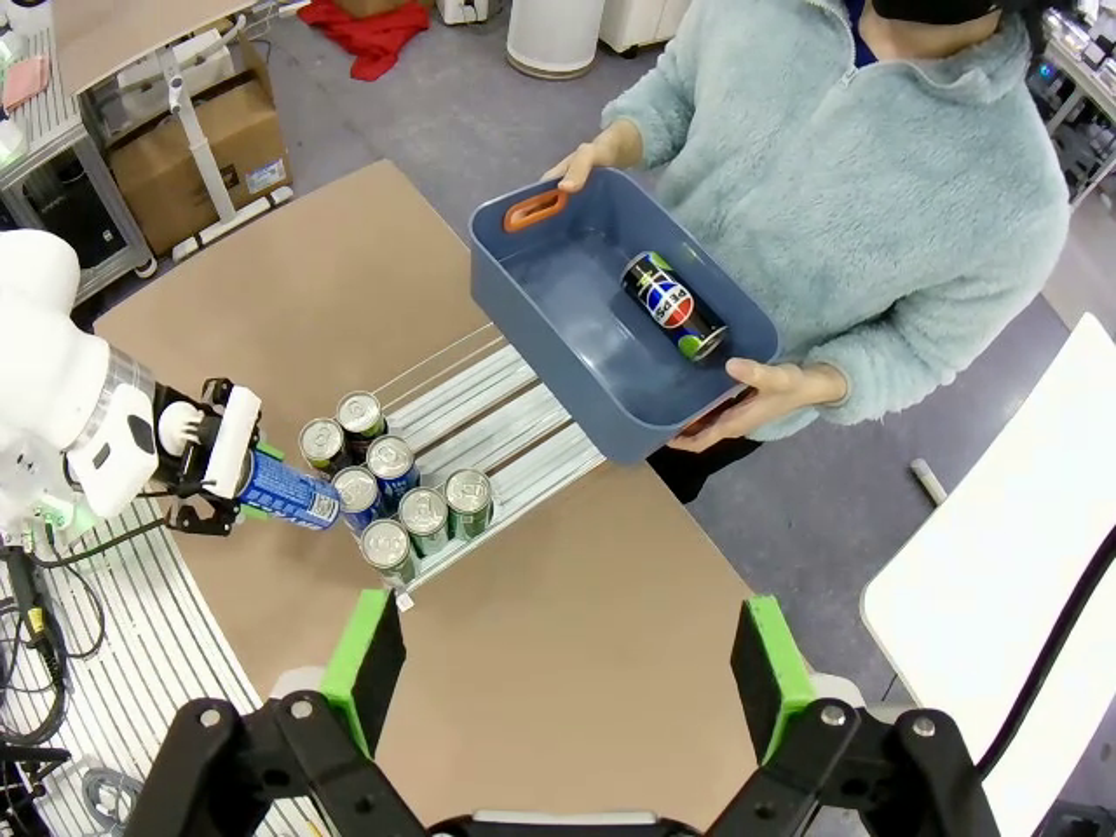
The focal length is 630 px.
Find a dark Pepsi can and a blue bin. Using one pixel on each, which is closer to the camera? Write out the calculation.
Dark Pepsi can: at (361, 506), depth ~ 64.1 cm
Blue bin: at (548, 274), depth ~ 70.9 cm
Compare the depths: 64.1 < 70.9
Closer to the camera: dark Pepsi can
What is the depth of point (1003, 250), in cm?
47.4
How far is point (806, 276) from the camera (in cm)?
63.7
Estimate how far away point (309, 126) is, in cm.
218.5
